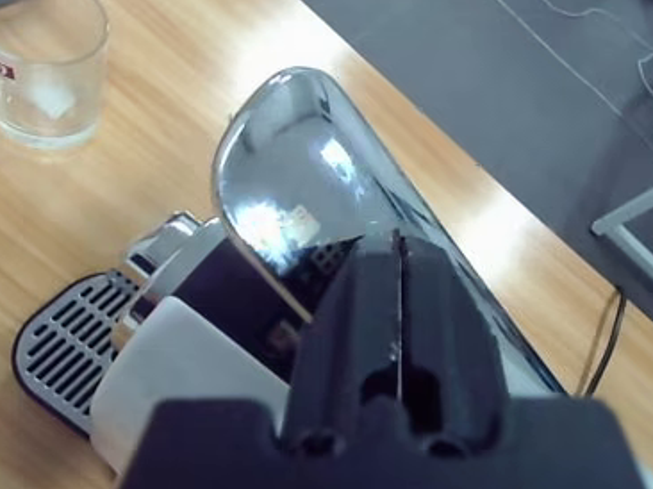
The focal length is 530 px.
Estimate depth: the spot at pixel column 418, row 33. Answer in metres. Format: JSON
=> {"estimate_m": 1.844}
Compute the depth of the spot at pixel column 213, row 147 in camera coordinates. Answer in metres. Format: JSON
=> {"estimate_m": 0.410}
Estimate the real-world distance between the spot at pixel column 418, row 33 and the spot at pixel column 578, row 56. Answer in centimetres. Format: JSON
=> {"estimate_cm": 85.0}
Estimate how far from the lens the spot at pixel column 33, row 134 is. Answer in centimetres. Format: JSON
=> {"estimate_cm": 35.1}
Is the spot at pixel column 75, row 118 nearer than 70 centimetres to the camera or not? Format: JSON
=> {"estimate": true}
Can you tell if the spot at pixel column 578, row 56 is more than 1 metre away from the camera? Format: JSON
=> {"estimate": true}
